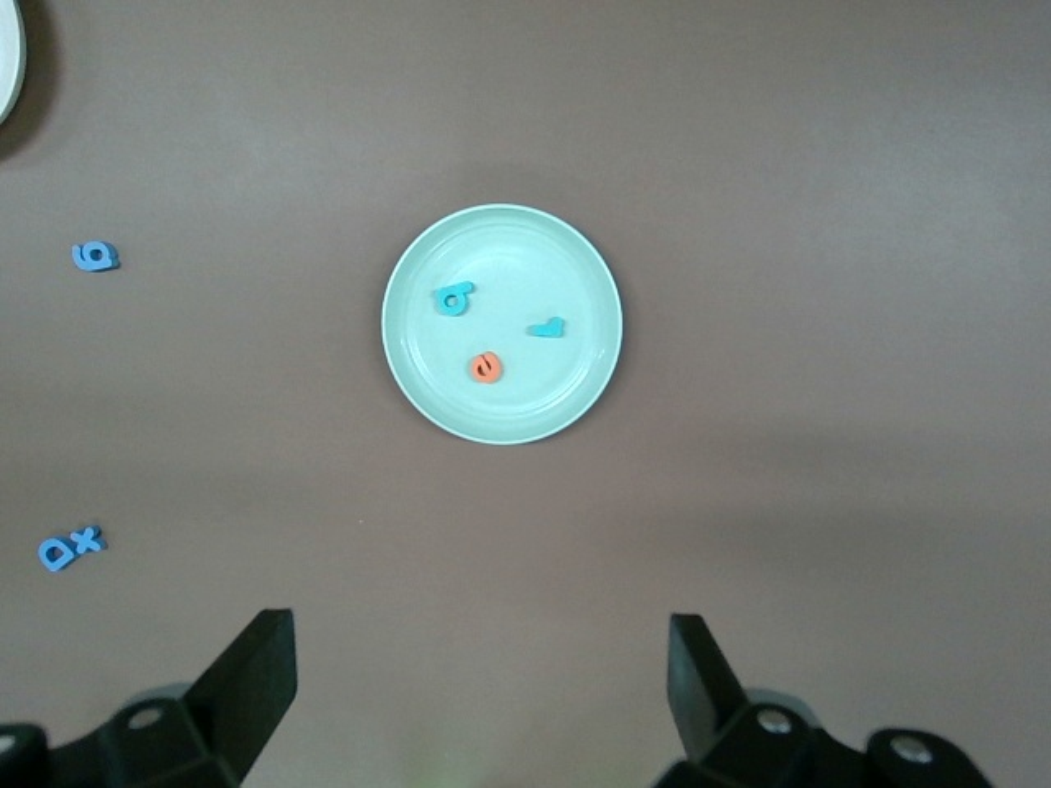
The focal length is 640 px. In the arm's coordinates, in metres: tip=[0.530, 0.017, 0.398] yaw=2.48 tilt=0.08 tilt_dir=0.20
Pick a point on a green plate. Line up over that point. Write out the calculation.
Green plate: pixel (567, 263)
Where the gripper would land: (534, 387)
Gap right in the picture ~ 0.028 m
Gap up in the picture ~ 0.104 m
Picture right, in the arm's axes = (cos(yaw), sin(yaw)) = (cos(2.48), sin(2.48)) = (-0.789, 0.614)
Picture up, in the arm's axes = (-sin(yaw), cos(yaw)) = (-0.614, -0.789)
Move = gap right * picture right + gap up * picture up = 0.028 * (-0.789, 0.614) + 0.104 * (-0.614, -0.789) = (-0.086, -0.065) m
New position = tip + move = (0.530, 0.017) + (-0.086, -0.065) = (0.444, -0.048) m
Length of the move = sqrt((-0.086)**2 + (-0.065)**2) = 0.108 m
Already lined up (within 0.02 m)? 0.108 >= 0.02, so no
